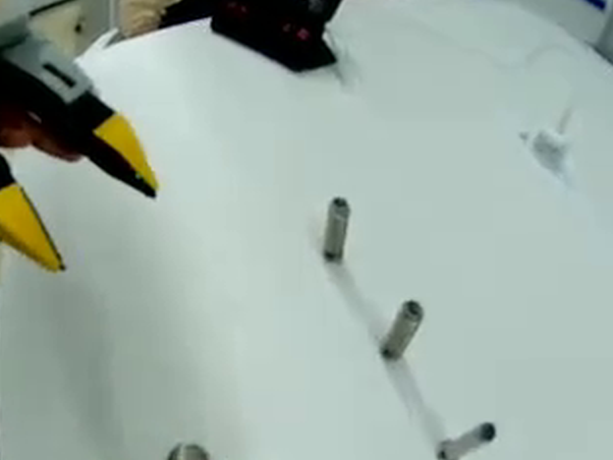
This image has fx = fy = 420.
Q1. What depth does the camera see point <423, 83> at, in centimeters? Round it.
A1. 51 cm

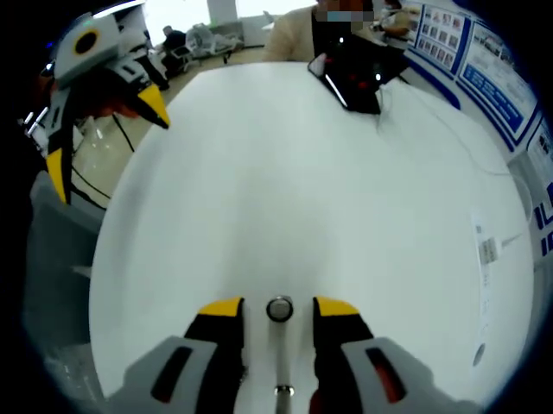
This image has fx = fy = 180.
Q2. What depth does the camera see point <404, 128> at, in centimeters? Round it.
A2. 24 cm

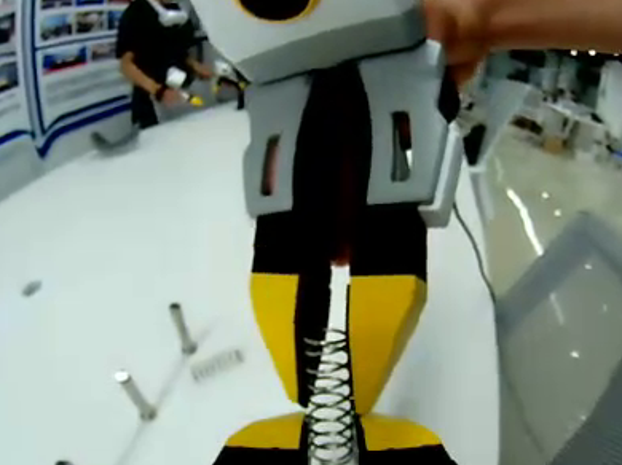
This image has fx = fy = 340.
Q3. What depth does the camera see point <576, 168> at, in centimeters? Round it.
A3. 353 cm

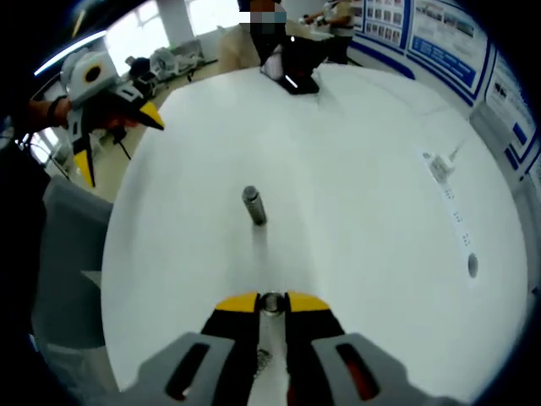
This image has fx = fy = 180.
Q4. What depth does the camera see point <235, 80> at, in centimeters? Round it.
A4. 40 cm

